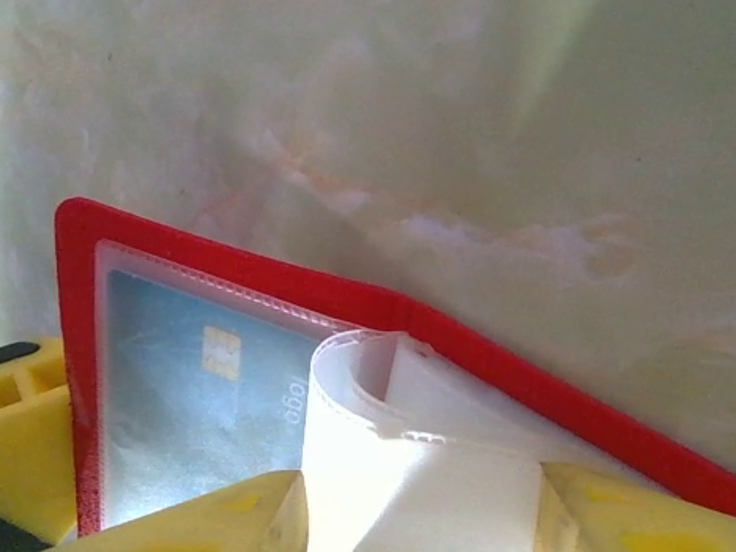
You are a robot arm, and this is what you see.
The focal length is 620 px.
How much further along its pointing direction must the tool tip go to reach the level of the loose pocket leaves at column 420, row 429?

~1.1 cm

